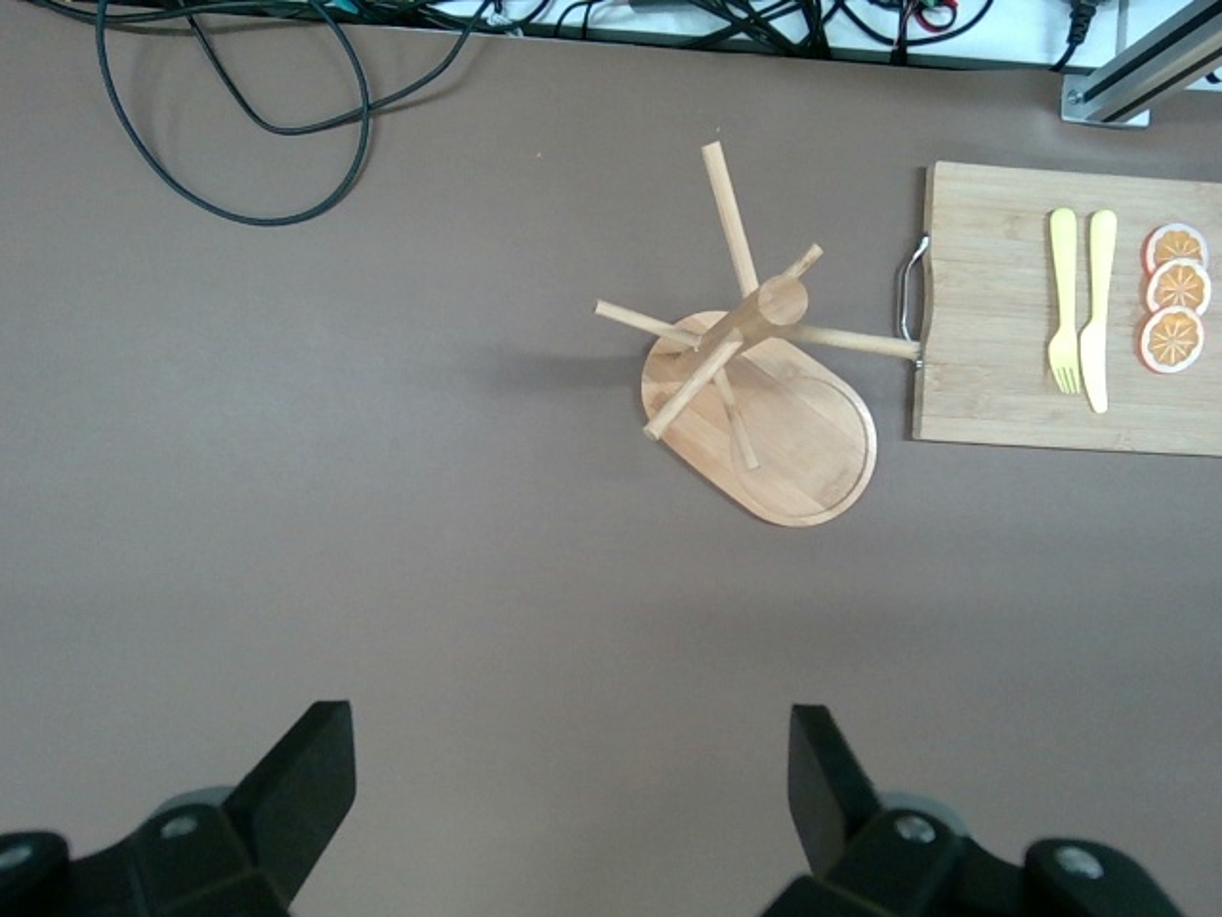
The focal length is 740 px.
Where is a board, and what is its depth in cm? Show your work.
Location: (986, 390)
Opposite edges: (1066, 448), (1082, 175)
Span in pixels = √((1082 − 1066)² + (448 − 175)²) = 273 px
Actual span ≈ 23.8 cm
Distance = focal length × actual span / span in pixels = 740 × 23.8 / 273 = 64.5 cm
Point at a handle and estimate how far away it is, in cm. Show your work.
Location: (1100, 220)
Opposite edges: (1102, 211), (1102, 319)
Span in pixels = 319 − 211 = 108 px
Actual span ≈ 9.4 cm
Distance = focal length × actual span / span in pixels = 740 × 9.4 / 108 = 64.4 cm
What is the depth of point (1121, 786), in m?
0.668
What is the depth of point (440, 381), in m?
0.626
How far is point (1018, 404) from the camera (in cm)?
63.9
